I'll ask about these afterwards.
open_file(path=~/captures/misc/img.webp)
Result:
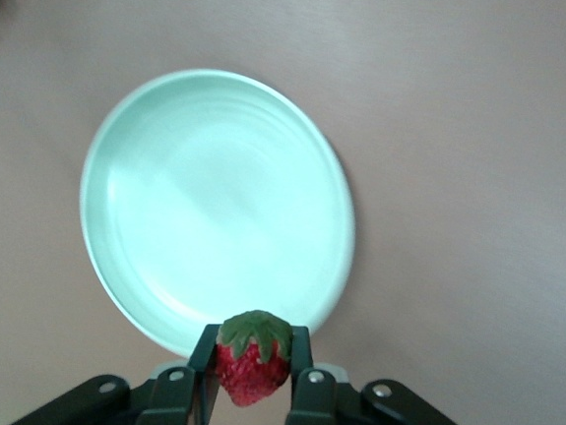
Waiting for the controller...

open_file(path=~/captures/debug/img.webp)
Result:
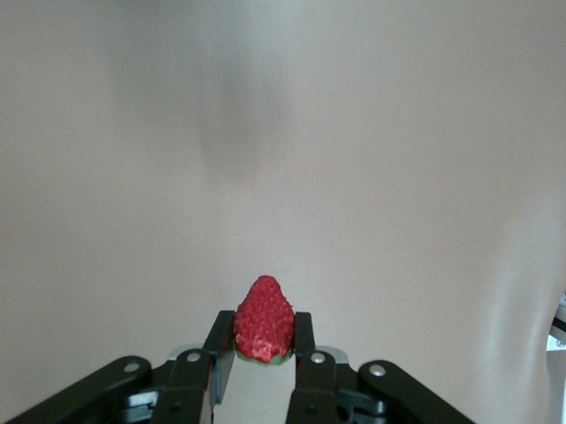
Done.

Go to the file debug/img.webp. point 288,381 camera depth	13.6 inches
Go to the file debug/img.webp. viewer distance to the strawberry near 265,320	5.5 inches
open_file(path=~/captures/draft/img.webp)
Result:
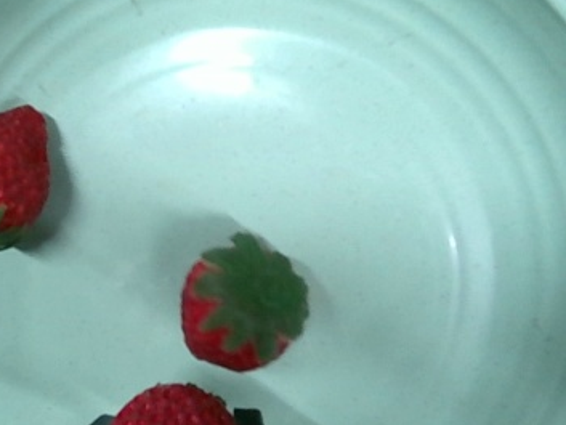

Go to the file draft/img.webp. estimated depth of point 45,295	6.6 inches
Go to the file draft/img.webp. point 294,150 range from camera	6.3 inches
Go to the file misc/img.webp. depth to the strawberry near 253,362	5.1 inches
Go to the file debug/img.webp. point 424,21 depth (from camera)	11.5 inches
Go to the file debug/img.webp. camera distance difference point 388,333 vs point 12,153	2.9 inches
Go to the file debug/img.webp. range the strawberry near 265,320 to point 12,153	10.6 inches
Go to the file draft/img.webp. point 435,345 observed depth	6.5 inches
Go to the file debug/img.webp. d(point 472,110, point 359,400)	11.7 inches
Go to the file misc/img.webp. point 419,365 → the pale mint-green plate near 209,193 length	7.4 inches
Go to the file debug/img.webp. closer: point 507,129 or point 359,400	point 359,400
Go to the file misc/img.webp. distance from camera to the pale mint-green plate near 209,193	10.8 inches
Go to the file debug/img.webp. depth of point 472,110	12.3 inches
